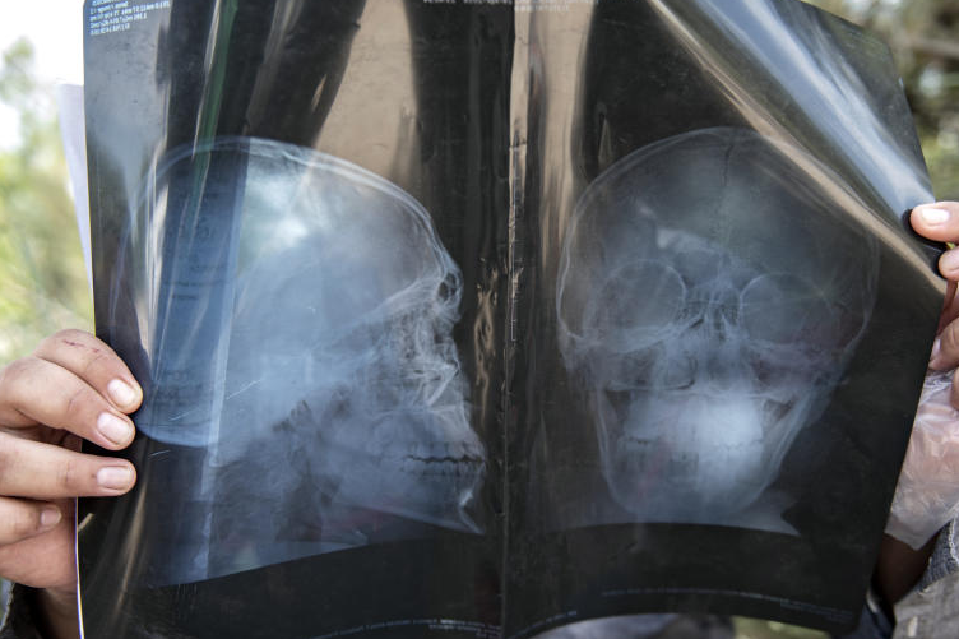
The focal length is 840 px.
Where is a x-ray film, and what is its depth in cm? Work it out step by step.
Pixel: (486, 308)
Edges: (129, 365), (926, 244)
Apparent span = sqrt((926 - 129)^2 + (365 - 244)^2) = 806 px
True span: about 35.5 cm
Distance = focal length * true span / apparent span = 840 * 35.5 / 806 = 37.0 cm
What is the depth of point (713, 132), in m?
0.368
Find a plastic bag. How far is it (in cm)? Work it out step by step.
Pixel: (944, 462)
Edges: (911, 546), (951, 373)
Apparent span = sqrt((951 - 911)^2 + (546 - 373)^2) = 178 px
True span: about 8.2 cm
Distance = focal length * true span / apparent span = 840 * 8.2 / 178 = 38.7 cm
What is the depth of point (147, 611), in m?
0.362
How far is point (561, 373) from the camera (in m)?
0.380
